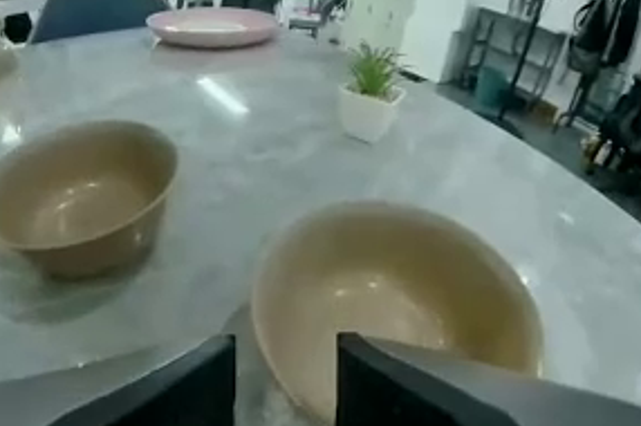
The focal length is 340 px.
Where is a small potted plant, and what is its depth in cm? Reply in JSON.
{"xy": [373, 95], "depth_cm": 29.5}
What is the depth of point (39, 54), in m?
0.51
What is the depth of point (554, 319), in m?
0.16
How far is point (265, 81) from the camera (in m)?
0.43
